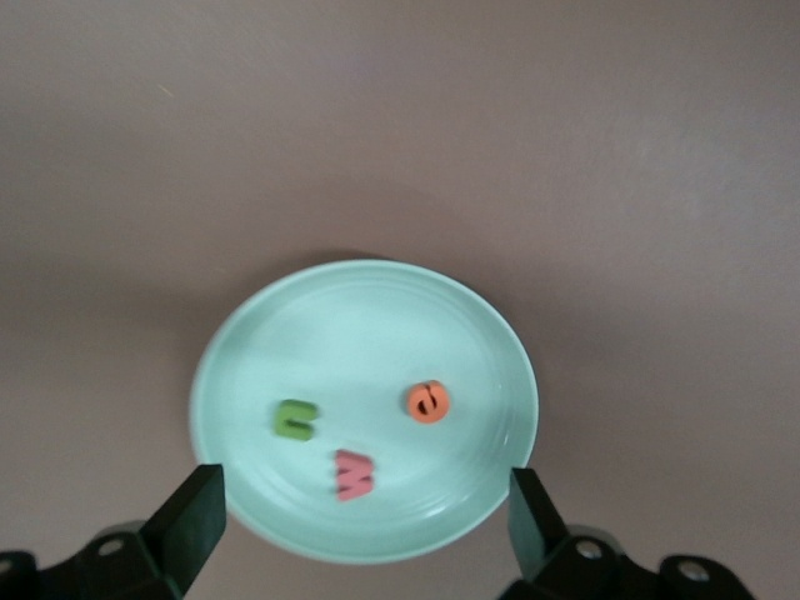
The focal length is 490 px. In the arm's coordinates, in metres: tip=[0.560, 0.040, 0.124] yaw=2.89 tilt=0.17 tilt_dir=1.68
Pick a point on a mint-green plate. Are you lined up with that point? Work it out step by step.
Mint-green plate: pixel (340, 336)
Going straight down, the gripper lands at: (368, 343)
Error right in the image: about -0.017 m
Error up in the image: about 0.005 m
Image right, in the arm's axes = (cos(yaw), sin(yaw)) = (cos(2.89), sin(2.89)) = (-0.969, 0.249)
Image up, in the arm's axes = (-sin(yaw), cos(yaw)) = (-0.249, -0.969)
Move = error right * image right + error up * image up = -0.017 * (-0.969, 0.249) + 0.005 * (-0.249, -0.969) = (0.015, -0.009) m
Target = tip + move = (0.560, 0.040) + (0.015, -0.009) = (0.575, 0.031) m
Length of the move = sqrt(0.015^2 + (-0.009)^2) = 0.017 m
Lined up (within 0.02 m)? 0.017 < 0.02, so yes
